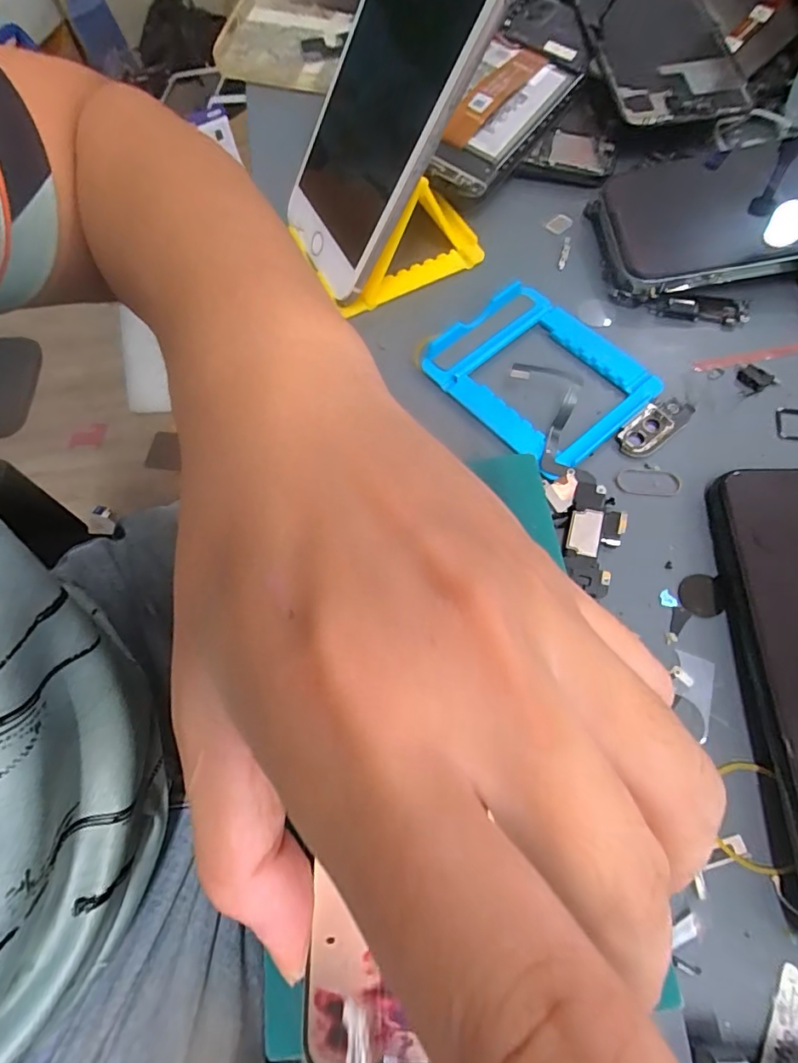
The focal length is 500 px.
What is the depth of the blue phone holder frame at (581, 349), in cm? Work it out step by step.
Endpoints: (456, 322), (599, 445)
Real size ≈ 8.2 cm
Apparent size = √((599 - 456)² + (445 - 322)²) = 189 px
Depth = focal length × real size / apparent size = 500 × 8.2 / 189 = 21.7 cm
